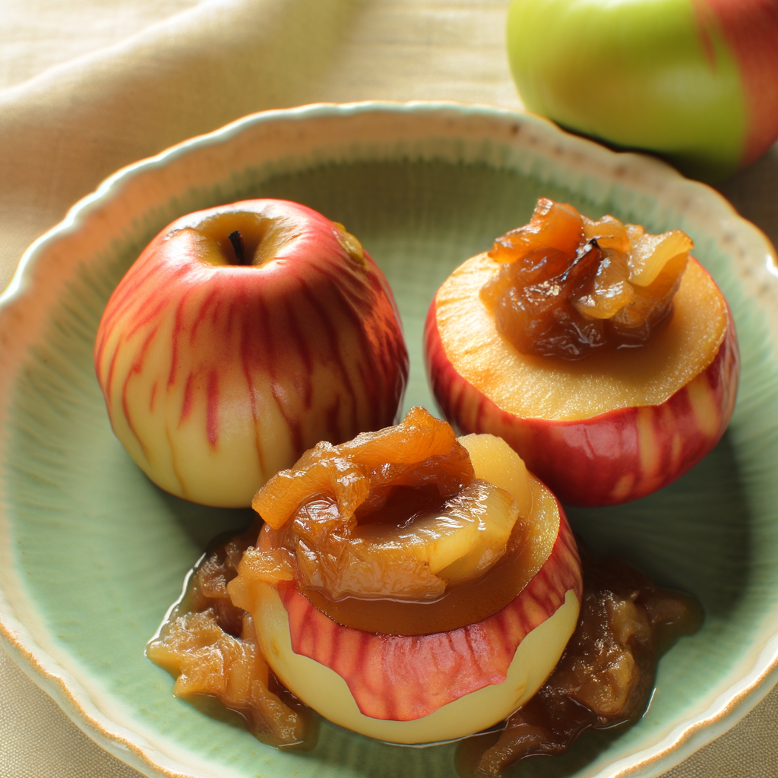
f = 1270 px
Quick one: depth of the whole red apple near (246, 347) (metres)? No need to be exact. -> 0.29 metres
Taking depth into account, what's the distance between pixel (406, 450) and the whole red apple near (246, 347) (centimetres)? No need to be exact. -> 5 centimetres
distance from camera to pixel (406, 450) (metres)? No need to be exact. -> 0.26 metres
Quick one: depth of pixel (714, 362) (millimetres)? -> 299 millimetres
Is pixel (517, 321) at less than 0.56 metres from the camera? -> yes
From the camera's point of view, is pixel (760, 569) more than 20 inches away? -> no
